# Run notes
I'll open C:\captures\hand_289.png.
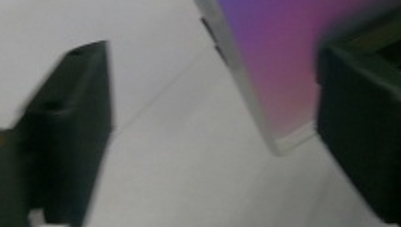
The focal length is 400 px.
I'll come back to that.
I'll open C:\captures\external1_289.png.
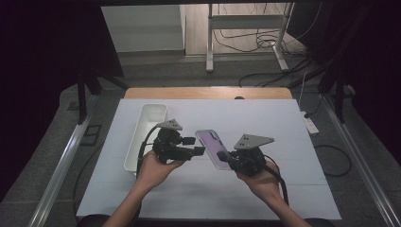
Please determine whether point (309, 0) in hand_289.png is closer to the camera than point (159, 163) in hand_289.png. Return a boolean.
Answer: true
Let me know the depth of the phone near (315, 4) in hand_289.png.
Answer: 137 millimetres
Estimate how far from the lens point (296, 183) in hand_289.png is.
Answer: 295 millimetres
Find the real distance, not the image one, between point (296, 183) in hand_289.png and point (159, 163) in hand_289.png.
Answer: 103 millimetres
